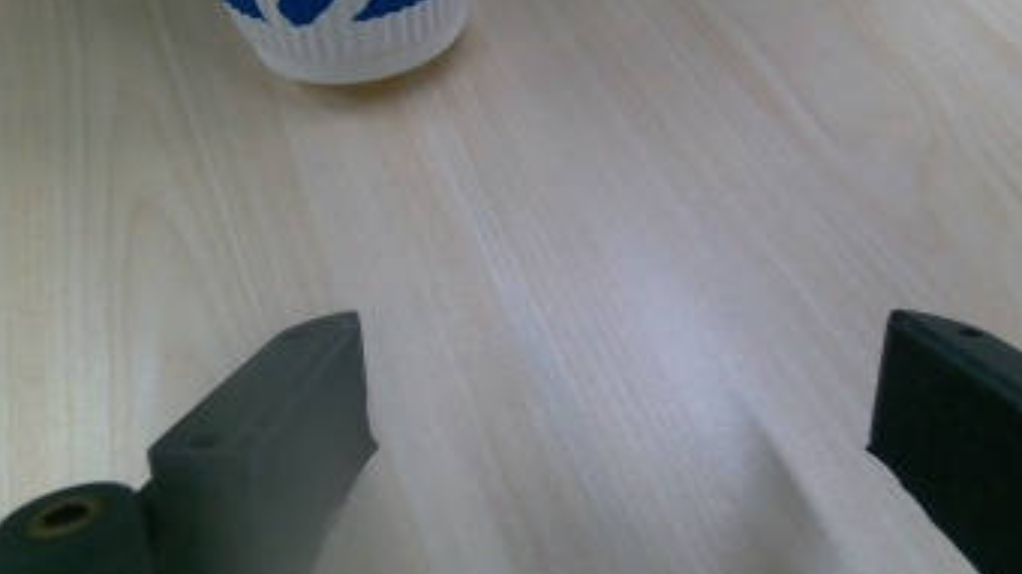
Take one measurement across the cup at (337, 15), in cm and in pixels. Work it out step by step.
Real size: about 5.3 cm
Edges: (232, 15), (464, 15)
Size in the image = 464 - 232 = 232 px
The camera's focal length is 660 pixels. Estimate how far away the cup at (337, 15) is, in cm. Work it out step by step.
Distance from the camera = focal length * real size / size in the image = 660 * 5.3 / 232 = 15.1 cm
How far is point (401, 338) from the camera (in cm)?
14.2
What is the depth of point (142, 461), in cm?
13.2
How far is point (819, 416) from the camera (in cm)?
13.2
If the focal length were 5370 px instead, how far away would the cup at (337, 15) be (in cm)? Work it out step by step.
Distance from the camera = focal length * real size / size in the image = 5370 * 5.3 / 232 = 122.7 cm
